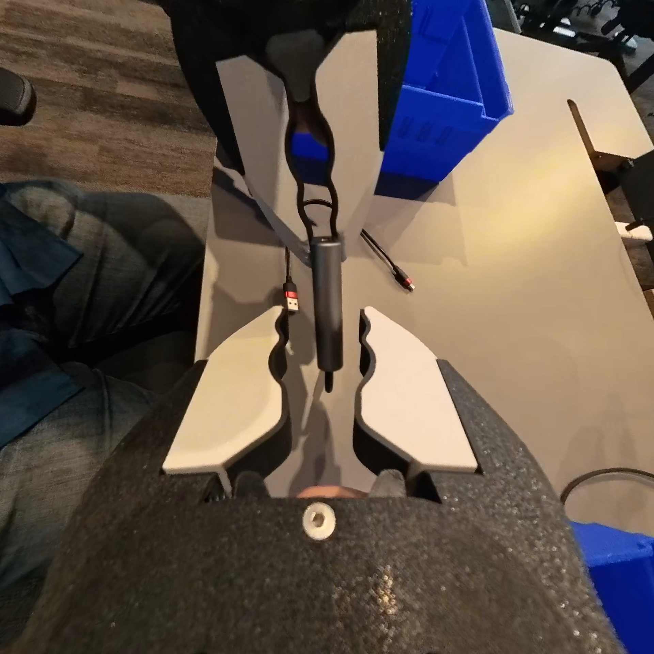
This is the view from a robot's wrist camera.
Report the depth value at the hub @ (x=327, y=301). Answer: Roughly 4.1 inches.
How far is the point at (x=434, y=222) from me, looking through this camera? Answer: Estimated at 13.7 inches.
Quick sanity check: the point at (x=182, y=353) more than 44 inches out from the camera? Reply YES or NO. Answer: NO
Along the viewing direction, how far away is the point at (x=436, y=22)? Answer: Its depth is about 14.1 inches.
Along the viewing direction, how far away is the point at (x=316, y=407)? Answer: Roughly 9.9 inches from the viewpoint.
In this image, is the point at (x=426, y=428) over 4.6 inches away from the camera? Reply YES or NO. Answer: NO
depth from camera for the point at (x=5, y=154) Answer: The depth is 40.5 inches.
